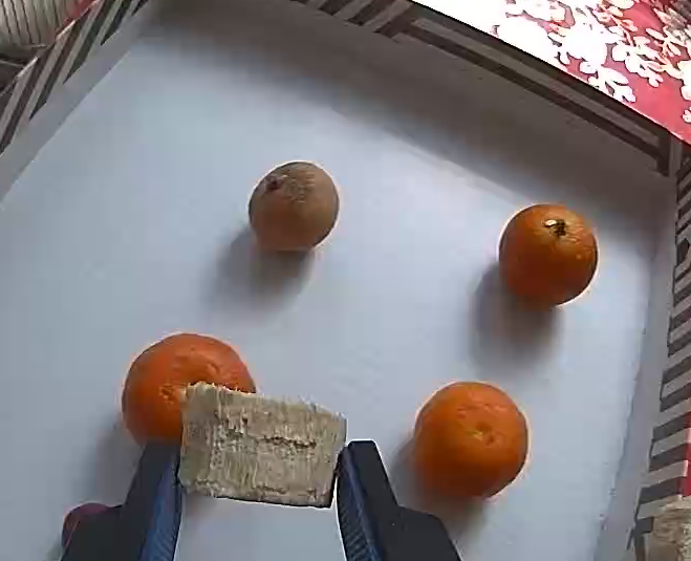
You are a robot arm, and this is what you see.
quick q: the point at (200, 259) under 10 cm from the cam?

no

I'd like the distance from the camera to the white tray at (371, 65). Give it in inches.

Looking through the camera, the white tray at (371, 65) is about 9.7 in away.

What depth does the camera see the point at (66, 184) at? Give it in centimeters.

In this image, the depth of the point at (66, 184) is roughly 19.8 cm.

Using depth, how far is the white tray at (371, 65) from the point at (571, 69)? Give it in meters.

The straight-line distance between the white tray at (371, 65) and the point at (571, 69) is 0.105 m.

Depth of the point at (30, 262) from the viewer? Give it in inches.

Along the camera's viewing axis, the point at (30, 262) is 7.2 in out.

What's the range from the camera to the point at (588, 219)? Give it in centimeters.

The range from the camera to the point at (588, 219) is 23.7 cm.

